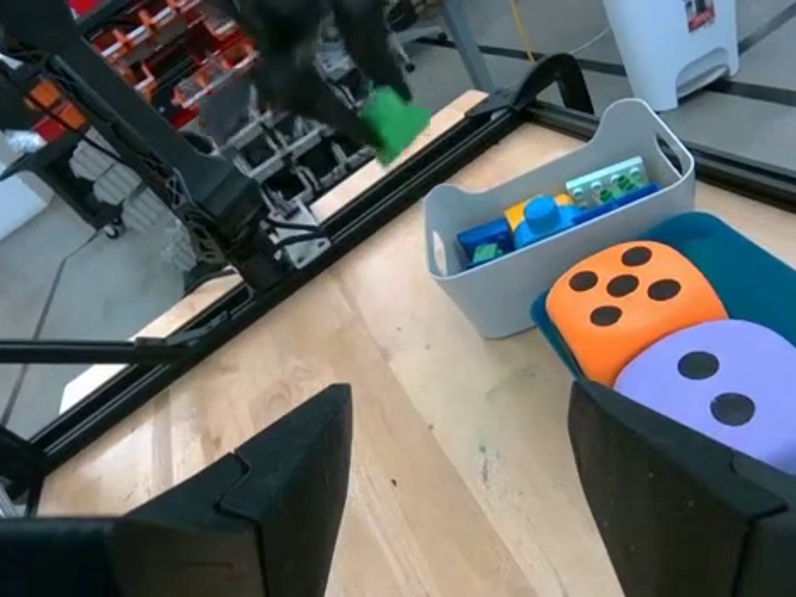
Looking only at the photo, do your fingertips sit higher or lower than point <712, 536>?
In the photo, the fingertips appear higher than point <712, 536>.
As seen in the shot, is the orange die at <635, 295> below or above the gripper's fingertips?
In the shot, the orange die at <635, 295> is above the gripper's fingertips.
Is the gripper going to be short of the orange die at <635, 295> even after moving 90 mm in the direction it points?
Yes
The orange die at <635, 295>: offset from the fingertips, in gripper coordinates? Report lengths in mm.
The gripper should go 115 mm right, 42 mm down and 187 mm forward.
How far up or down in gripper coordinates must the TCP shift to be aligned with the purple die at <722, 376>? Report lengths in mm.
The gripper should go 59 mm down.
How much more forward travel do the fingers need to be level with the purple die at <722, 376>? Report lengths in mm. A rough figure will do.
Approx. 124 mm.
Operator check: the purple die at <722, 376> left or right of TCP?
From what I can see, right.
